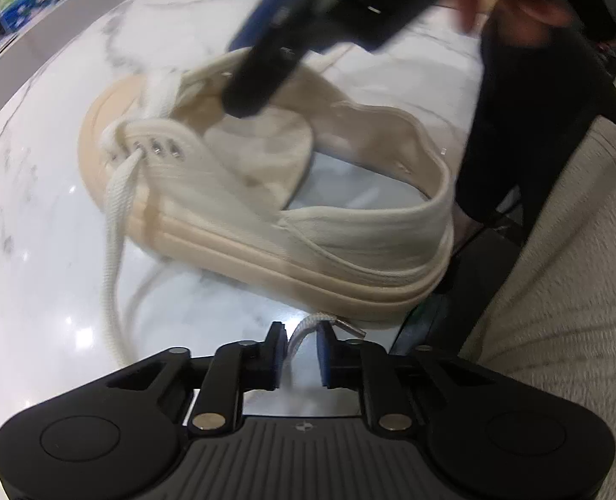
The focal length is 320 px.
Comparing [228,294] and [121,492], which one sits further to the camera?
[228,294]

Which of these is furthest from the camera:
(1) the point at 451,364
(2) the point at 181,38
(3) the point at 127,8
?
(3) the point at 127,8

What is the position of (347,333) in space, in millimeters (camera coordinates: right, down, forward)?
(20, 42, 155)

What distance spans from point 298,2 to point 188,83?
2.96 inches

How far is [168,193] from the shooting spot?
118mm

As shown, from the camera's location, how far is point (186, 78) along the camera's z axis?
122mm

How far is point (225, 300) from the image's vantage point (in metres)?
0.168

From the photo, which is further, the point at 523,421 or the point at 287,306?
the point at 287,306

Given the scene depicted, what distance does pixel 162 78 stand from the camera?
121 millimetres

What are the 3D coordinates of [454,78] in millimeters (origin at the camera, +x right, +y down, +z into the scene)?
(139, -162, 245)

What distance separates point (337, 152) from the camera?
0.196 meters

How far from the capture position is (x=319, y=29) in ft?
0.246

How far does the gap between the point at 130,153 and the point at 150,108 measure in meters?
0.022

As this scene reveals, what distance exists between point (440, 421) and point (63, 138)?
1.101 ft

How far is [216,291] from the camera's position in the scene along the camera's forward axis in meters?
0.170

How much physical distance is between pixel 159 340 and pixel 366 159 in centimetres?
16.5

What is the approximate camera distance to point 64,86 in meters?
0.254
